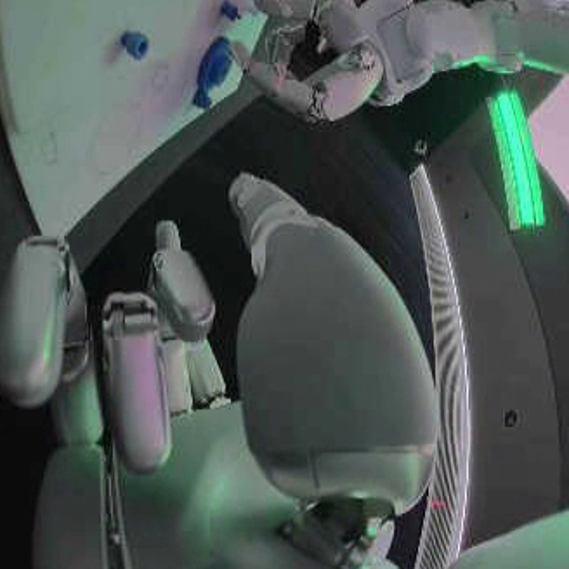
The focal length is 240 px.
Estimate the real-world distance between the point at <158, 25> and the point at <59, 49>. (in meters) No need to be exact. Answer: Approximately 0.08 m.
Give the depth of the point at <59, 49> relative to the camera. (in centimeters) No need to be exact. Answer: Approximately 5 cm.
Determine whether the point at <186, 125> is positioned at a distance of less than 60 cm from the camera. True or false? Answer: True.
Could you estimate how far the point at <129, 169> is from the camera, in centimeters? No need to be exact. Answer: Approximately 20 cm.
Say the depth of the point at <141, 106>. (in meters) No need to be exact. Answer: Approximately 0.15 m.
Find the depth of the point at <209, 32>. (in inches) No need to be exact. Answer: Approximately 7 in.
